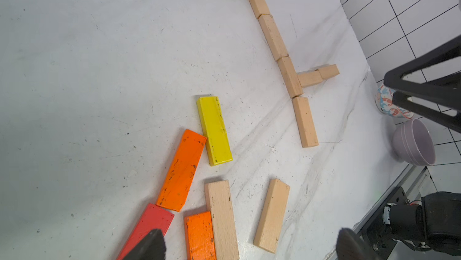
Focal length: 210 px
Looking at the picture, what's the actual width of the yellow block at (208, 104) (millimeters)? About 31 millimeters.
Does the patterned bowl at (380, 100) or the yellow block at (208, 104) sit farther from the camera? The patterned bowl.
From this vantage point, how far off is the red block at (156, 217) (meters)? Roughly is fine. About 0.22 meters.
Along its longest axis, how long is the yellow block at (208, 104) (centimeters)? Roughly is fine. About 9 centimeters.
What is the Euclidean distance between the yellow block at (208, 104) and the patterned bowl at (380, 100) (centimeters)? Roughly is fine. About 49 centimeters.
